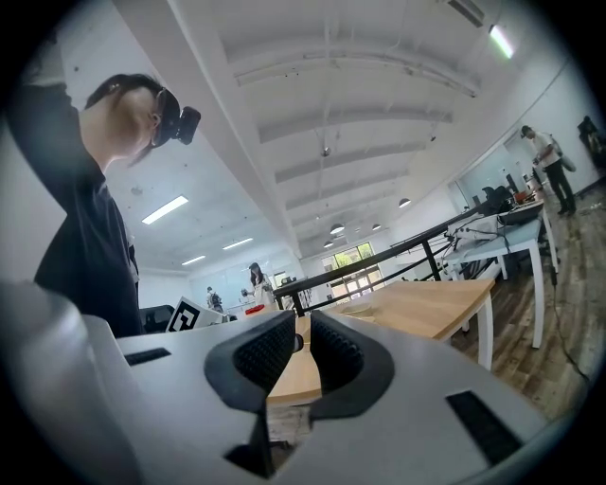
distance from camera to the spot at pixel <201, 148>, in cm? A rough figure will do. Approx. 212 centimetres
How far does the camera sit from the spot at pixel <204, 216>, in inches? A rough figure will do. Approx. 157 inches
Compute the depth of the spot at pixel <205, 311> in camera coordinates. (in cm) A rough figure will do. Approx. 16 centimetres
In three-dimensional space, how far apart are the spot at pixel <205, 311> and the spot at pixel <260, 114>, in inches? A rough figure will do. Approx. 118 inches
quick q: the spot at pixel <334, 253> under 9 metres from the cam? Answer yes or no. Yes
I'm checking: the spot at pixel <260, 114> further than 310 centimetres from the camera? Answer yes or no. No
